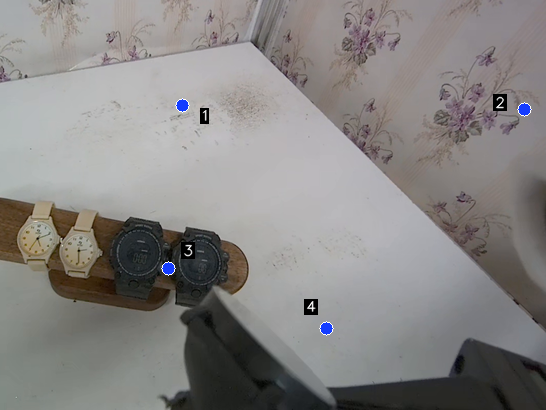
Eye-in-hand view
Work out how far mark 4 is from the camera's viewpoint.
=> 42cm
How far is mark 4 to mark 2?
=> 40cm
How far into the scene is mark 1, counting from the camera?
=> 56cm
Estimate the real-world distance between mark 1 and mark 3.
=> 35cm
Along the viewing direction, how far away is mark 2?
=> 57cm
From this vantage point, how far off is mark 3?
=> 29cm
